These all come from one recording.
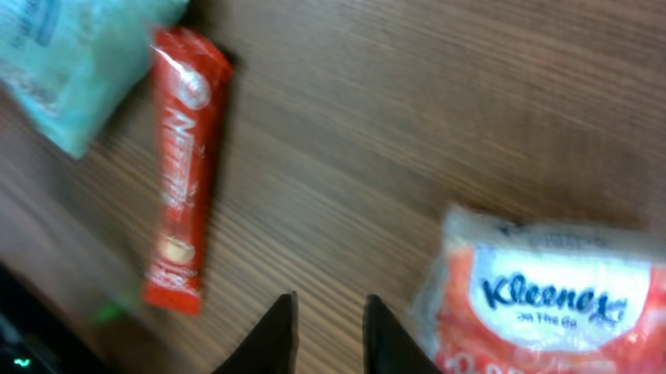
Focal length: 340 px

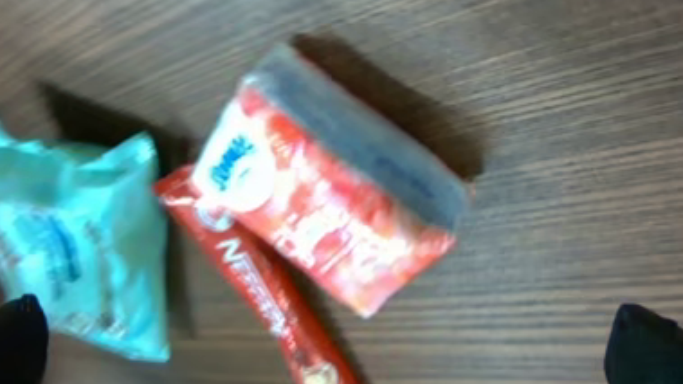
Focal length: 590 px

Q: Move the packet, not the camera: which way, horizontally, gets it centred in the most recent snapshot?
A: Right.
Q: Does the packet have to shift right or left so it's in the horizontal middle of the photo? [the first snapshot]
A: Left.
